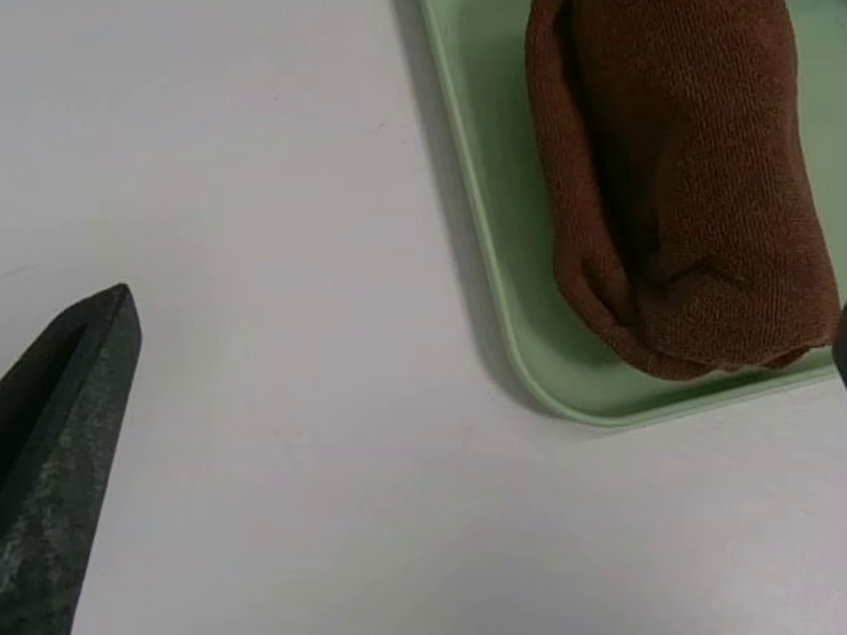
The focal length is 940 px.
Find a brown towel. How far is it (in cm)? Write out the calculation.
Location: (694, 274)
Edge pixels: (546, 180), (799, 143)
Size in pixels = √((799 − 546)² + (180 − 143)²) = 256 px
Actual size ≈ 7.3 cm
Distance from the camera = focal length × actual size ÷ size in pixels = 940 × 7.3 ÷ 256 = 26.8 cm
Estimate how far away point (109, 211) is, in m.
0.299
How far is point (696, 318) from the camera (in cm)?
26.7
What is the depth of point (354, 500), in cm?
29.9
